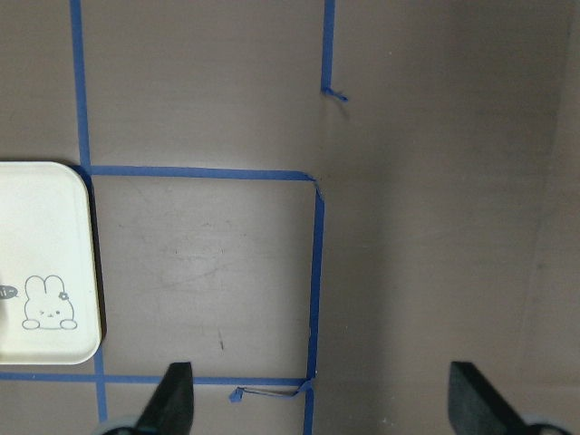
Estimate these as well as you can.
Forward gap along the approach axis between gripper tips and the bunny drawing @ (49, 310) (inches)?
About 11.3 inches.

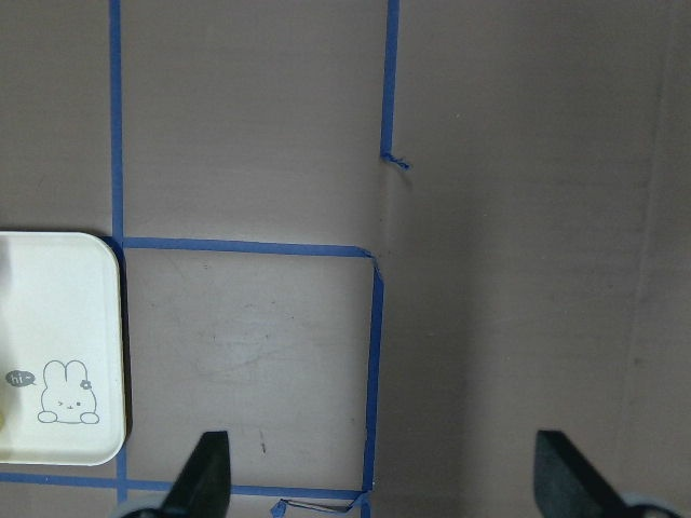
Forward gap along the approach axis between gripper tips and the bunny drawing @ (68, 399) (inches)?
About 12.0 inches.

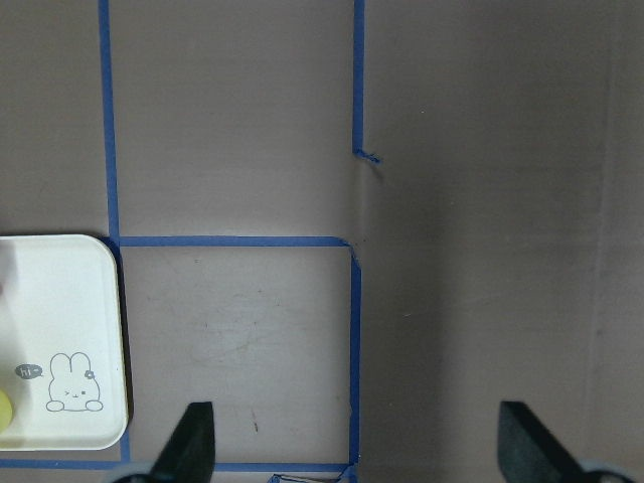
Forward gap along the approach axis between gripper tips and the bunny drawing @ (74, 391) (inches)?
About 12.0 inches.

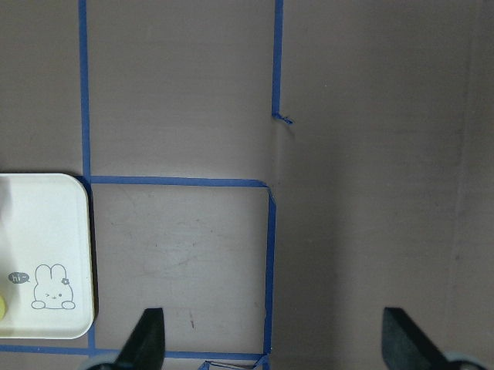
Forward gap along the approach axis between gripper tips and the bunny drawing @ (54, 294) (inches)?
About 12.0 inches.

